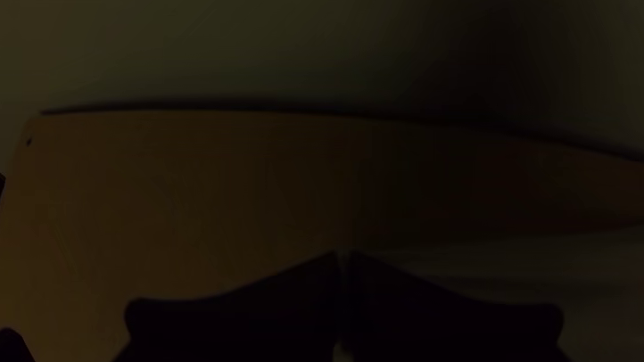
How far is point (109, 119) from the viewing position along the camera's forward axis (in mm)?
186

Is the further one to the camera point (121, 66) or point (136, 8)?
point (121, 66)

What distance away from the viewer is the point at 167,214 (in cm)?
16.1

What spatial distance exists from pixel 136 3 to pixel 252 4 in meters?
0.073

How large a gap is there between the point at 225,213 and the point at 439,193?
0.121m

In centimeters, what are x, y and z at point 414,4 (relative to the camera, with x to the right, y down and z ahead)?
(4.7, -9.4, 13.8)

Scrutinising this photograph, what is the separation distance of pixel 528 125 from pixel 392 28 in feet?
0.495

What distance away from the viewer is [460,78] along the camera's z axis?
7.13 inches

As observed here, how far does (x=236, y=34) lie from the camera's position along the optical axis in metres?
0.162

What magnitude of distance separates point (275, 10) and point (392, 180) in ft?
0.382

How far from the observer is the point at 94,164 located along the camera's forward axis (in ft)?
0.564

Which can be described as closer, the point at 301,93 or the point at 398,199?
the point at 398,199

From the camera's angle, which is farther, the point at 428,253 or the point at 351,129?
the point at 351,129

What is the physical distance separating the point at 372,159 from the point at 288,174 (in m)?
0.049

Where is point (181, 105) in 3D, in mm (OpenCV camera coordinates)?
(-108, -57, 214)

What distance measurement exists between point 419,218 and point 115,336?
0.190 meters

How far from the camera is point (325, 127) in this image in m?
0.185

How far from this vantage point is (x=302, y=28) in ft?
0.522

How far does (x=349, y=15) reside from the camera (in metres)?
0.150

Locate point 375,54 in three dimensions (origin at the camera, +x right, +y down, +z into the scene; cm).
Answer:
(3.1, -7.6, 17.3)

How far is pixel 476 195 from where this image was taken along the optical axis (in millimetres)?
170
